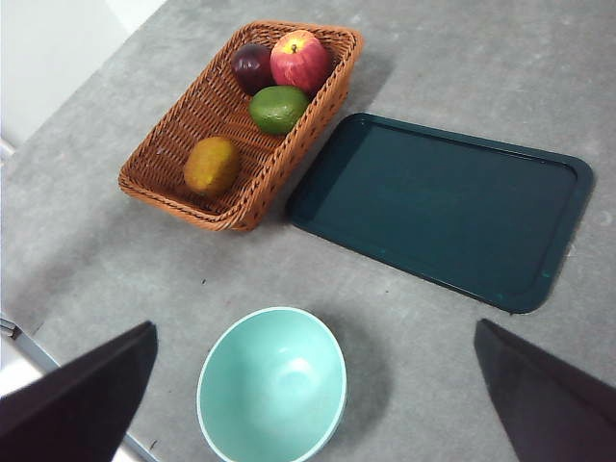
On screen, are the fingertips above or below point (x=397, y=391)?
above
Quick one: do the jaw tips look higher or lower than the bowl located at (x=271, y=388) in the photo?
higher
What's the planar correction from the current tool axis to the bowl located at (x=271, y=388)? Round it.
left by 4 cm, down by 19 cm
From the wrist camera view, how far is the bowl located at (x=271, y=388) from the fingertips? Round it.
28 cm
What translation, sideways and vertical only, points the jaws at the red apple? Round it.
left by 2 cm, up by 7 cm
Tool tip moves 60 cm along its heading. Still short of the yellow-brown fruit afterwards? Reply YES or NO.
NO
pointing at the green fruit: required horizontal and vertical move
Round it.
left by 4 cm, up by 2 cm
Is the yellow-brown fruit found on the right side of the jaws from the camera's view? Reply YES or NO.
NO
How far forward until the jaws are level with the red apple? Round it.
42 cm
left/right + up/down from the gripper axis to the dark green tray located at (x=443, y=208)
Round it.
right by 12 cm, down by 6 cm
